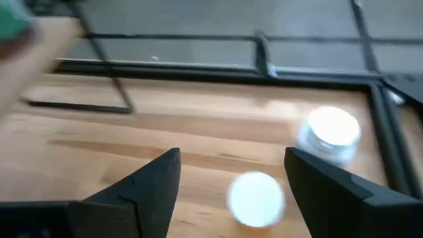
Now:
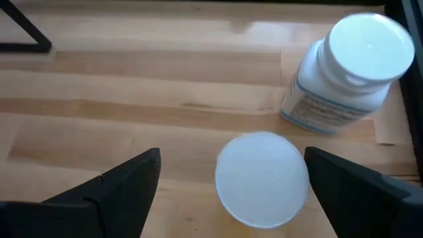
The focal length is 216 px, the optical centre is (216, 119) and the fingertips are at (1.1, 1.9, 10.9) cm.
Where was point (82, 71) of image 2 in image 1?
[153, 128]
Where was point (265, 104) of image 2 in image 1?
[276, 158]
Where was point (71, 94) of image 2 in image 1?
[144, 143]
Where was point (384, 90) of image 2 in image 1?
[347, 152]
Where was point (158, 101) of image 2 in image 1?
[202, 151]
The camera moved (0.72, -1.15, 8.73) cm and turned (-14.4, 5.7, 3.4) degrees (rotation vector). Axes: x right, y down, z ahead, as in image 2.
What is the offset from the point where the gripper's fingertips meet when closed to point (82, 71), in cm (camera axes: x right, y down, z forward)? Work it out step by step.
In image 1: (153, 128)
Lens distortion: small
With the camera's turn undone = (153, 128) rotated by (14.4, -5.7, -3.4) degrees = (126, 77)
Disparity in x = 126 - 82 = 44 px
Pixels from centre = 126 - 216 = -90 px
Depth = (focal length × move right - pixels from centre × move ahead) / disparity = (216 × 0.72 - (-90) × 8.73) / 44 = (155.52 - (-785.7)) / 44 = 941.22 / 44 = 21.4 cm
Right of the camera = (x - centre x) × depth / focal length = (82 - 216) × 21.4 / 216 = -13.3 cm
Down from the camera = (y - centre y) × depth / focal length = (71 - 119) × 21.4 / 216 = -4.8 cm
From the fingertips = (right, down, depth) - fingertips = (-13.3, -4.8, 21.4) - (1.1, 1.9, 10.9) = (-14.4, -6.7, 10.5) cm
If I closed now, would that point be between the fingertips? no
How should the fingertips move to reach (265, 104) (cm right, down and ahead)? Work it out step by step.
In image 1: (276, 158)
Lens distortion: small, but the shift is too small to rely on once the turn is undone
Depth by eye ≈ 18.2 cm
Right of the camera = (x - centre x) × depth / focal length = (265 - 216) × 18.2 / 216 = 4.1 cm
Down from the camera = (y - centre y) × depth / focal length = (104 - 119) × 18.2 / 216 = -1.3 cm
From the fingertips = (right, down, depth) - fingertips = (4.1, -1.3, 18.2) - (1.1, 1.9, 10.9) = (3.0, -3.2, 7.3) cm
If I closed now, would that point be between the fingertips? no
